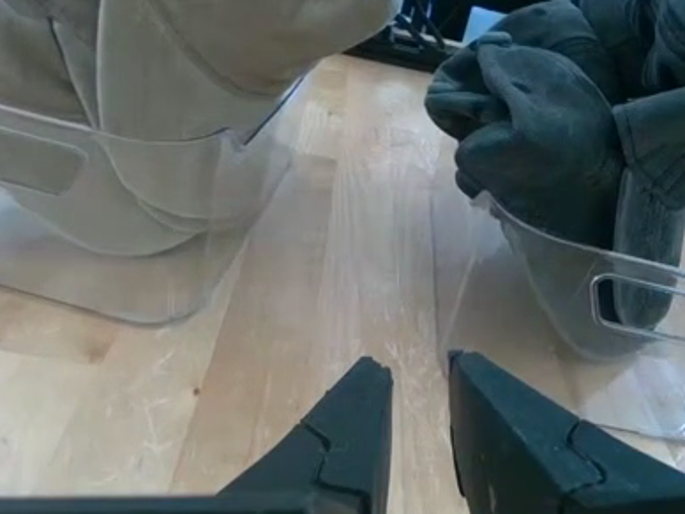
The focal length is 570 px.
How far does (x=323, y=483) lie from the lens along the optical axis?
0.195 ft

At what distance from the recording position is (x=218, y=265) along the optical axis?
0.337 meters

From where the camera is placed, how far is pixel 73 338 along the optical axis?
27.6 cm

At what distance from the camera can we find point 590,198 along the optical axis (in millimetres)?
247

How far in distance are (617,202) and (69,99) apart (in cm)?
25.7

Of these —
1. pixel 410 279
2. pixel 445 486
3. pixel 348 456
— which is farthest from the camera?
pixel 410 279

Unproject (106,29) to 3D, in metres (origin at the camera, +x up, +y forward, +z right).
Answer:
(0.096, 0.244, -0.099)

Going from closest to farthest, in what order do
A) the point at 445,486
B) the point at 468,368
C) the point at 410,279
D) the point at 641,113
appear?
the point at 468,368 < the point at 641,113 < the point at 445,486 < the point at 410,279

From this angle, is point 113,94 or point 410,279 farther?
point 410,279

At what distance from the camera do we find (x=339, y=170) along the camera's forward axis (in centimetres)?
45.8

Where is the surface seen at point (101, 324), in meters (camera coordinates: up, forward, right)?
(-0.033, 0.286, -0.119)

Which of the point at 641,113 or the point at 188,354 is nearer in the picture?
the point at 641,113

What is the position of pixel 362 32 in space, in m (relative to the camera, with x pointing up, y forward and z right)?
(0.101, 0.260, 0.009)

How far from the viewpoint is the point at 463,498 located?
0.798 feet

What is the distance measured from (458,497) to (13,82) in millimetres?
266

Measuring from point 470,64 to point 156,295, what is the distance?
8.36 inches

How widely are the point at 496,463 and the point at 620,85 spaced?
263 mm

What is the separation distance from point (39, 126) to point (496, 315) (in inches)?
10.23

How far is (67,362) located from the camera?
0.866 feet

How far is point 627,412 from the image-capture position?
302mm

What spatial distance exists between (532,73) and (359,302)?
0.154 meters

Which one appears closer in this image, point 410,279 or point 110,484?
point 110,484

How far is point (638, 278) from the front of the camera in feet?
0.742
